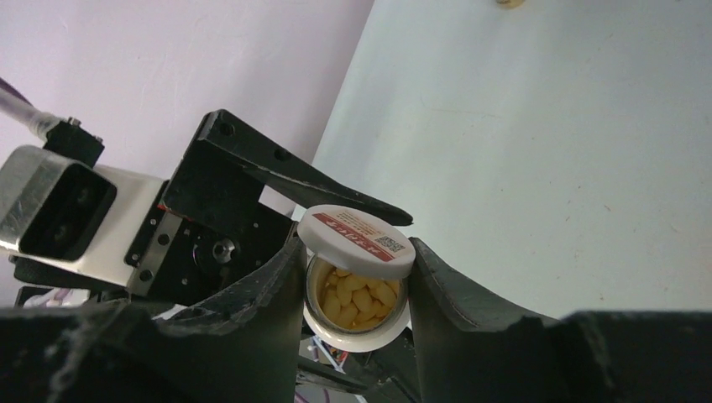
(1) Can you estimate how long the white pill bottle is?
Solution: Roughly 51 millimeters.
